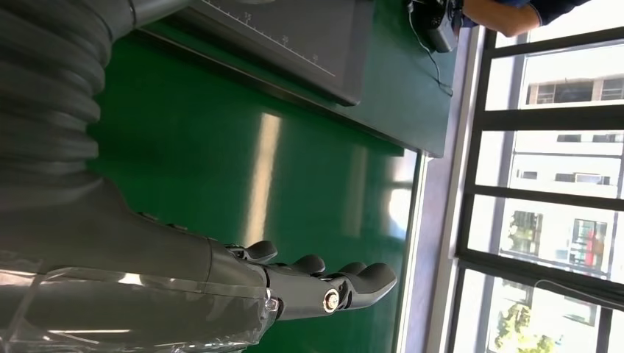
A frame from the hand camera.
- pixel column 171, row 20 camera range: 24.8 cm.
